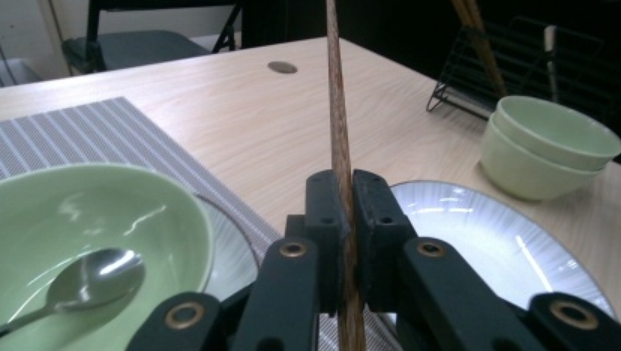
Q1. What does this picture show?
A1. A black gripper with a thin wooden stick is over a light wood table set with green bowls, plates, a spoon and a striped mat.

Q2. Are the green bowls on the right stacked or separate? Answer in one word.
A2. Stacked

Q3. I'd like the distance from the camera to the spot at (546, 131). Answer in centimetres.
A3. Approx. 39.1 cm.

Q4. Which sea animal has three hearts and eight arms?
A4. An octopus

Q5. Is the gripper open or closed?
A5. The gripper is closed on a thin wooden stick.

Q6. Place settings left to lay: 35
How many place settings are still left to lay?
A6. There are 35 place settings left to lay.

